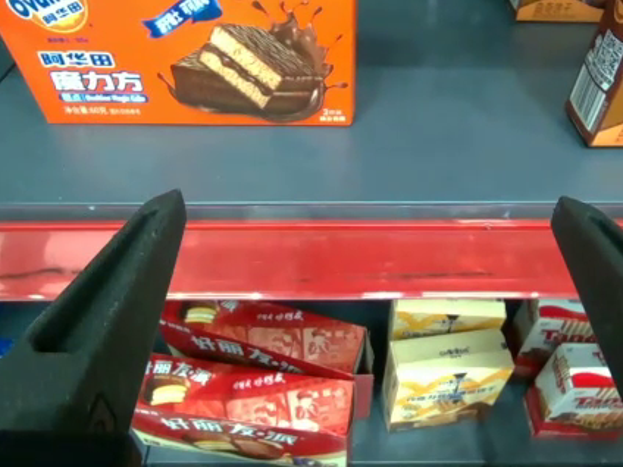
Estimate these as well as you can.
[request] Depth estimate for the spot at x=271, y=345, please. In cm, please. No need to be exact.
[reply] 55 cm
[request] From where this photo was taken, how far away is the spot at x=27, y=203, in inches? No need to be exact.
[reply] 10 in
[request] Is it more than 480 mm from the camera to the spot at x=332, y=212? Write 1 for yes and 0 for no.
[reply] 0
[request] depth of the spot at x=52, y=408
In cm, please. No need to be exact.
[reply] 7 cm
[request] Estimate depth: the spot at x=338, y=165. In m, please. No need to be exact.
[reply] 0.27 m
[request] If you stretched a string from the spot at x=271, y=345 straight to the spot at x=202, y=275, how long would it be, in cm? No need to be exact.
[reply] 31 cm
